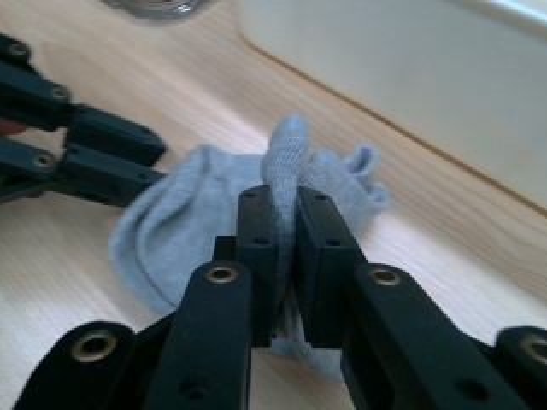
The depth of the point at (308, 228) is 8 centimetres.
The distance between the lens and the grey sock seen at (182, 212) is 14 centimetres.
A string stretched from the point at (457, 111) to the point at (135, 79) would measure 16 centimetres.
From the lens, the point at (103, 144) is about 16 centimetres away.
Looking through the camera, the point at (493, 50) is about 13 centimetres away.
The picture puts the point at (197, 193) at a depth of 14 centimetres.
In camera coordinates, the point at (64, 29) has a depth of 22 centimetres.
